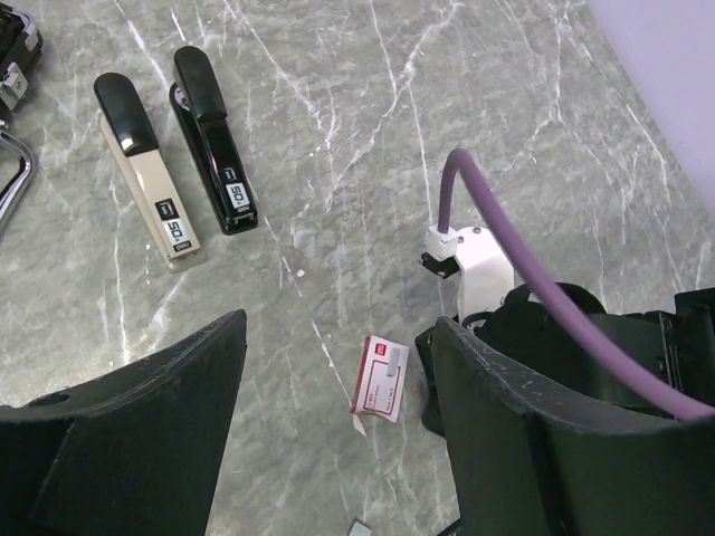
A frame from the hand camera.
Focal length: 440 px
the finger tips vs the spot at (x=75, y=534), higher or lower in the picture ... higher
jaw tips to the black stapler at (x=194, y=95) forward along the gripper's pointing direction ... 0.244 m
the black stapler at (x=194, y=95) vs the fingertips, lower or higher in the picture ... higher
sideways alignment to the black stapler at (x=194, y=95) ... left 0.125 m
